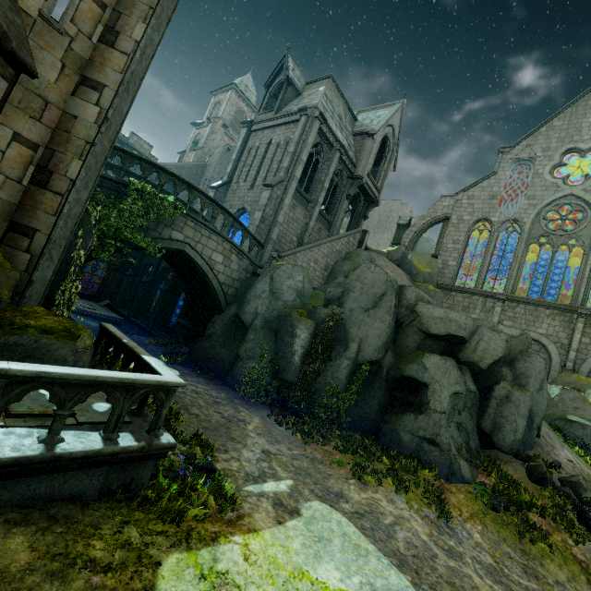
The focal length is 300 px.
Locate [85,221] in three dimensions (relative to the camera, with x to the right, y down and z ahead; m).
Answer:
(-5.48, -1.94, 7.71)

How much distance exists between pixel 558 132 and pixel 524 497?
30573 mm

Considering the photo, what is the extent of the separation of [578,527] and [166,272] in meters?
24.6

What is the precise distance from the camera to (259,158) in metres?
23.6

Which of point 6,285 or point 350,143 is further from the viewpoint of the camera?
point 350,143

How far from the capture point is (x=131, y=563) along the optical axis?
3.56 meters

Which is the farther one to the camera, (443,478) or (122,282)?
(122,282)

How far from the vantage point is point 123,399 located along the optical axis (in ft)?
14.2

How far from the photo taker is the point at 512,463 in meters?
12.3

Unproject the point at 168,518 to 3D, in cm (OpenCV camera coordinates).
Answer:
(-188, 330, 438)

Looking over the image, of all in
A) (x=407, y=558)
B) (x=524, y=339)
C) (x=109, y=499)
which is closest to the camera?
(x=109, y=499)

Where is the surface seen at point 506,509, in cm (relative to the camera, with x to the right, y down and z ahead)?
(697, 706, 977)

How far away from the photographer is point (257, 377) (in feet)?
45.0

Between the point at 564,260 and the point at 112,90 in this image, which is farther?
the point at 564,260

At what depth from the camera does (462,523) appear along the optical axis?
871 centimetres

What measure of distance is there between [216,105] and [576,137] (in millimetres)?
41639

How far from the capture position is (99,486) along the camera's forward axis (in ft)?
13.8

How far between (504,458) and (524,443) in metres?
1.39

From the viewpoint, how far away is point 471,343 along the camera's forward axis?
13.5m

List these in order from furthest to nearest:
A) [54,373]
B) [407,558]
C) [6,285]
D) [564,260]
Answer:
[564,260]
[407,558]
[6,285]
[54,373]

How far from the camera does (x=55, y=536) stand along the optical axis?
340 cm

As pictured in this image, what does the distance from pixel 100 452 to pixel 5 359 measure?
2838 millimetres

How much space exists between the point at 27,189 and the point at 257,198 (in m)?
16.8
